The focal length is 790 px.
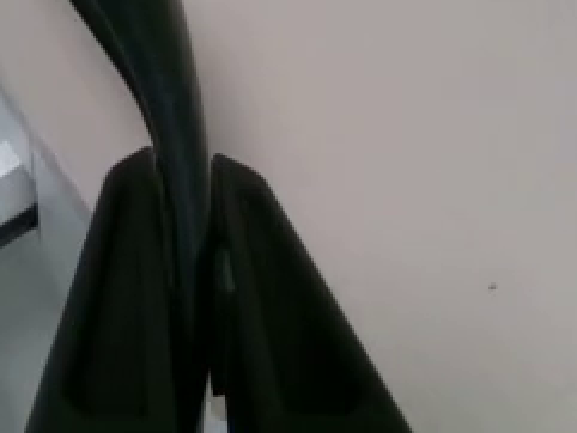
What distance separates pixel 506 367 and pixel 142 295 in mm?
112

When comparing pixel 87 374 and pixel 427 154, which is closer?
pixel 87 374

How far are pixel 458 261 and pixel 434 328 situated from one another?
16mm

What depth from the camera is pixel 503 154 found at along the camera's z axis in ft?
0.61

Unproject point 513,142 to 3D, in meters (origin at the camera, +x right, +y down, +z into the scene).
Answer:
(0.049, -0.017, 0.188)

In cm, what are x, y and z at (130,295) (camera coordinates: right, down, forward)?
(-1.8, 0.9, 8.8)

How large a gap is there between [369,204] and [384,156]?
0.037 feet

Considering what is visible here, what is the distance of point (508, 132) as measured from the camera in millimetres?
188

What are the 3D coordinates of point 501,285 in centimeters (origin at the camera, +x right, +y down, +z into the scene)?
(4.4, 1.5, 18.1)

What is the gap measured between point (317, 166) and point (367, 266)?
0.079 feet

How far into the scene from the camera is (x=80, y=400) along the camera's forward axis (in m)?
0.08

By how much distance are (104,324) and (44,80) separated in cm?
9.1

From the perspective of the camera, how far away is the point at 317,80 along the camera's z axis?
0.18 metres

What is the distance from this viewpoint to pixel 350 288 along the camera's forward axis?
0.17 m

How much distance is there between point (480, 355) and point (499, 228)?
0.03m

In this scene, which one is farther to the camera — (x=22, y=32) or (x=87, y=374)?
(x=22, y=32)

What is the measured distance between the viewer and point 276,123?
172 millimetres

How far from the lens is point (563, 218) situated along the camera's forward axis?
0.618ft

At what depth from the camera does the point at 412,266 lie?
0.18 m

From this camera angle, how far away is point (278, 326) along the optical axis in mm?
88

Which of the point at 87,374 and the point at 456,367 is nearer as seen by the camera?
the point at 87,374
